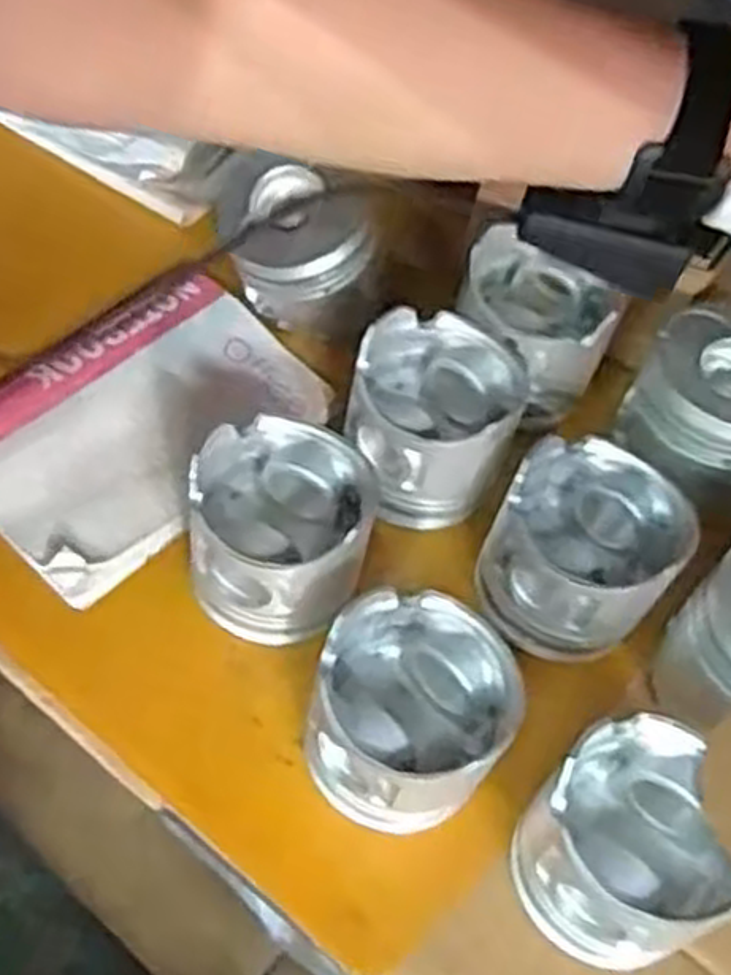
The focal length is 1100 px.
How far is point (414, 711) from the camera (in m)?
0.481
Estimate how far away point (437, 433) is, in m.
0.574
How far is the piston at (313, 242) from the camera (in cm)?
66.5
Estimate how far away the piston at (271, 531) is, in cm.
56.5
